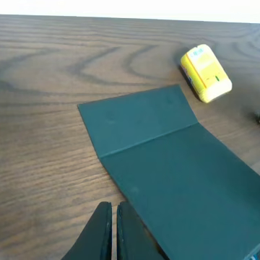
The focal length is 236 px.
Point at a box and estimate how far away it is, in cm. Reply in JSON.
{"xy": [183, 173], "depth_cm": 30.7}
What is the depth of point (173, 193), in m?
0.278
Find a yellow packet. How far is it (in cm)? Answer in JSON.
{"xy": [205, 72], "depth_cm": 40.1}
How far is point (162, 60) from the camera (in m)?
0.433
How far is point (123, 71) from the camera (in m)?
0.379
